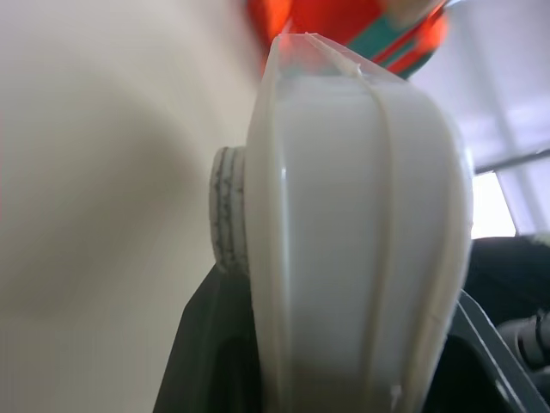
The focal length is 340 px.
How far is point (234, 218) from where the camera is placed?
6.1 centimetres

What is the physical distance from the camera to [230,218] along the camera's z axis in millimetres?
61

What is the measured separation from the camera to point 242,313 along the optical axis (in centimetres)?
6.2

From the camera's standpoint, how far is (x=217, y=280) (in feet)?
0.223

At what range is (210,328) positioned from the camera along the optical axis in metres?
0.061

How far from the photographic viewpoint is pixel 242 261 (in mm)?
62

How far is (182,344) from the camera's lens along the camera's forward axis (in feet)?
0.199

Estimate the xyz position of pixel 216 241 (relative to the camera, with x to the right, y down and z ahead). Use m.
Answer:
(-0.011, 0.006, 0.064)

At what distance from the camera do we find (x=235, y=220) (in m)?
0.061

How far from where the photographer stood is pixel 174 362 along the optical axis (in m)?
0.059
